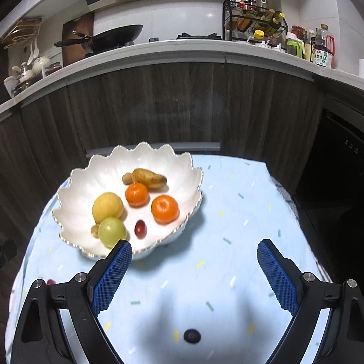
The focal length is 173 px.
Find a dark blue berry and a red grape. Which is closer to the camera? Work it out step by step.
Dark blue berry: pixel (191, 336), depth ≈ 15.5 cm
Red grape: pixel (140, 229), depth ≈ 26.7 cm
Comparison: 15.5 < 26.7
Closer: dark blue berry
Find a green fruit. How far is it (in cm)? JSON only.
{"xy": [112, 231], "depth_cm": 23.3}
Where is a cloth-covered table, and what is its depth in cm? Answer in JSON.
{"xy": [247, 223], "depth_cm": 29.5}
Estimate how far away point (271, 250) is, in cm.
9.2
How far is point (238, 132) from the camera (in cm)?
61.4
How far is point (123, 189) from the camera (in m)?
0.362
